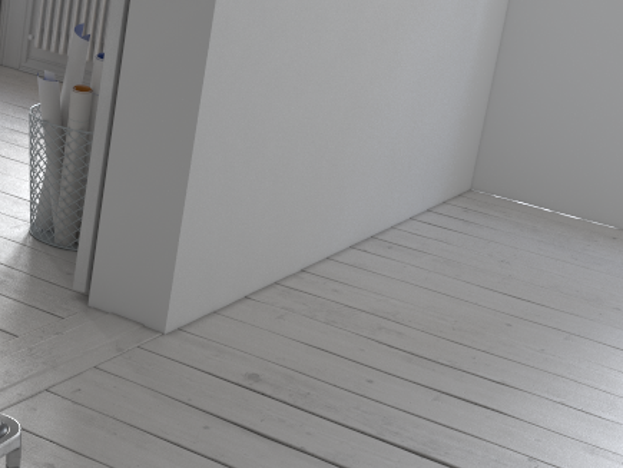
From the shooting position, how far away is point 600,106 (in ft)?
15.7

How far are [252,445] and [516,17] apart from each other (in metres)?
2.75

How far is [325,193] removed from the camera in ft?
12.2

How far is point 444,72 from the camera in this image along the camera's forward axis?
4.39 metres

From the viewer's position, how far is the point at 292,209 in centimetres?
352

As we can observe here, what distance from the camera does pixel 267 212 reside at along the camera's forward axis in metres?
3.37

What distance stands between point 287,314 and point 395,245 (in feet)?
2.90

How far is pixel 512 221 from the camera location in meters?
4.68

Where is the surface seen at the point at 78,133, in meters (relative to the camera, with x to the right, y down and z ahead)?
(-0.62, -0.27, 3.35)

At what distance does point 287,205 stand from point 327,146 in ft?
0.82

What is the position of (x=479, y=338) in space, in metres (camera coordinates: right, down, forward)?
(0.43, 0.27, 3.41)

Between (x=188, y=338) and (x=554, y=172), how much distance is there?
7.47ft

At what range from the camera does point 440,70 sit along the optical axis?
435 centimetres

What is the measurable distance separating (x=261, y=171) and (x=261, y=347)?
18.7 inches

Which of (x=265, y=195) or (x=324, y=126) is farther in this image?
(x=324, y=126)

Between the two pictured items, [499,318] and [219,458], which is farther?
[499,318]

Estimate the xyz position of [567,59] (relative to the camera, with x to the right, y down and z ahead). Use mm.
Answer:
(942, -650, 4804)

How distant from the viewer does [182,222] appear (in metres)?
2.95

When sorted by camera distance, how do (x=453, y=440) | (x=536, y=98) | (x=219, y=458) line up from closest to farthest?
(x=219, y=458) < (x=453, y=440) < (x=536, y=98)

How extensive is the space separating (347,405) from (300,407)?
0.12m

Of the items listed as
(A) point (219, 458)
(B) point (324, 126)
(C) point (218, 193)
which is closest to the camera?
(A) point (219, 458)

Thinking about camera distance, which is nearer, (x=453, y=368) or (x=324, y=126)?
(x=453, y=368)

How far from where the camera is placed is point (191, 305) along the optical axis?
311 cm
